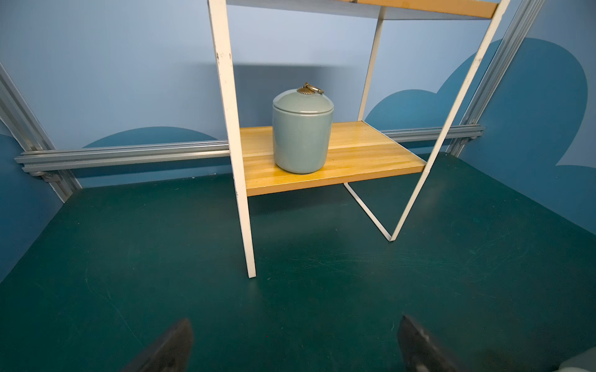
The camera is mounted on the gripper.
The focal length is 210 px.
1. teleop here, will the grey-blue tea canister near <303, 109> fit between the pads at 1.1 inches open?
No.
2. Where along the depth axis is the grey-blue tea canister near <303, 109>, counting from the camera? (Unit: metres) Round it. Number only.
0.22
